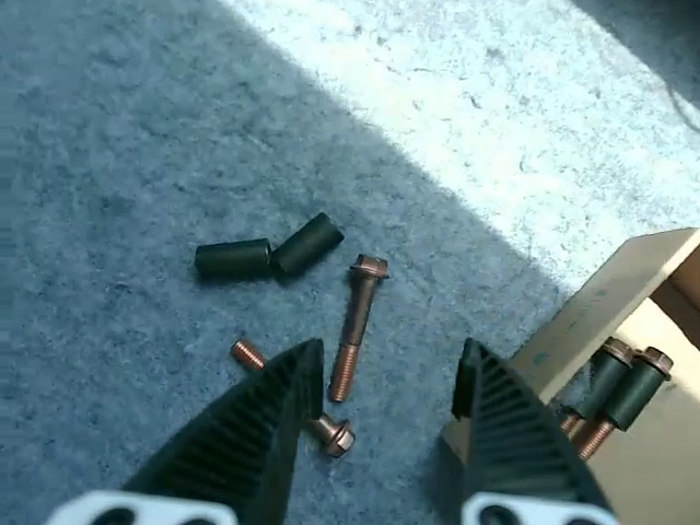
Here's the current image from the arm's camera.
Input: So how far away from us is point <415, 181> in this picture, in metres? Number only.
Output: 0.262
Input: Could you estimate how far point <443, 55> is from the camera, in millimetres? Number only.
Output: 270
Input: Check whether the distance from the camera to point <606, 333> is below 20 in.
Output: yes
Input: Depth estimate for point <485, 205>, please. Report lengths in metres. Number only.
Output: 0.266
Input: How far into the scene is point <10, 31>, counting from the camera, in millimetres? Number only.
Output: 245
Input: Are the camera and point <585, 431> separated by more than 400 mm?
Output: no
